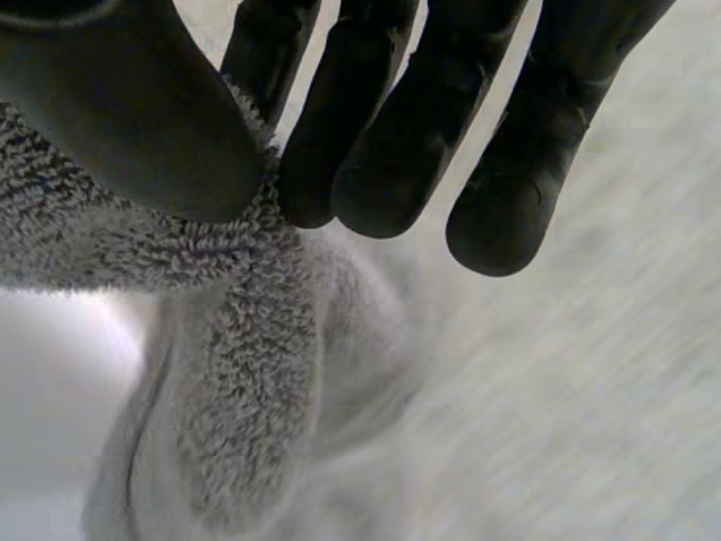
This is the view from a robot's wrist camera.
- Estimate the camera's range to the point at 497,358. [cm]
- approximately 56.6 cm
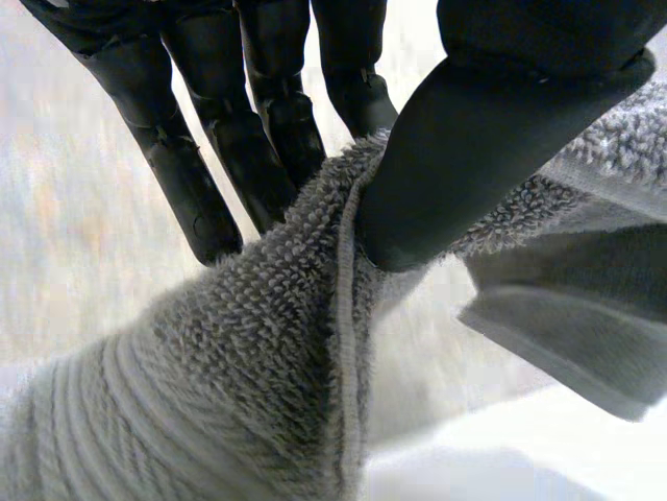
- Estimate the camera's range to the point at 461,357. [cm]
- approximately 73.4 cm
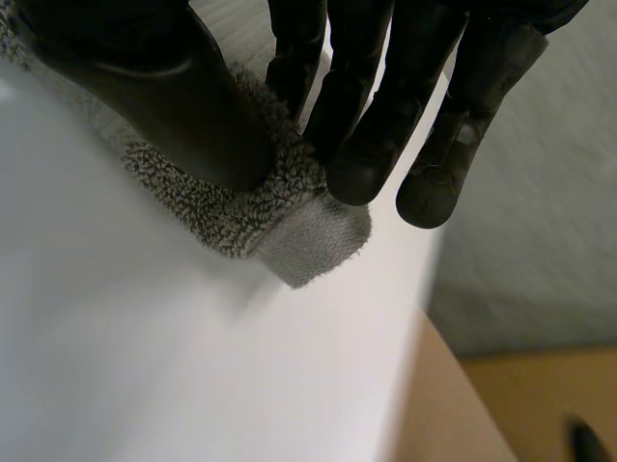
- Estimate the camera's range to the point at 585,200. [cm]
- approximately 60.6 cm
